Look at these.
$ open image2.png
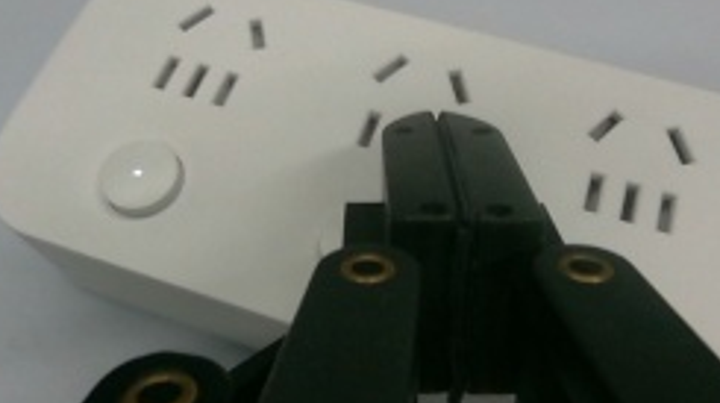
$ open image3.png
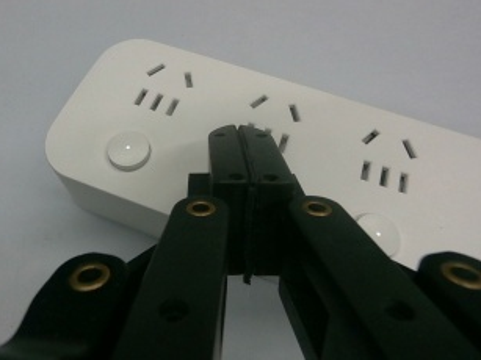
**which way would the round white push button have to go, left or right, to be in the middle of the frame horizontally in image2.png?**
Right.

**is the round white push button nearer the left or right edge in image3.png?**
Left.

